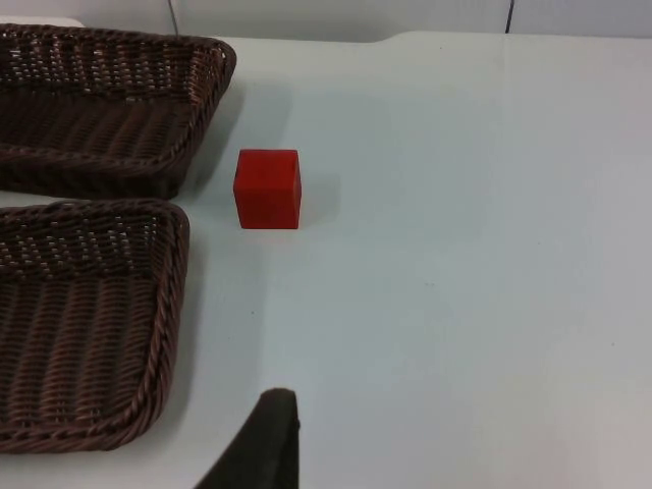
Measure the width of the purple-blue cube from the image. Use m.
not in view
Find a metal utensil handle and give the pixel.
not in this picture
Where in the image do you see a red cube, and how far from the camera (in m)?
(267, 187), 0.496 meters
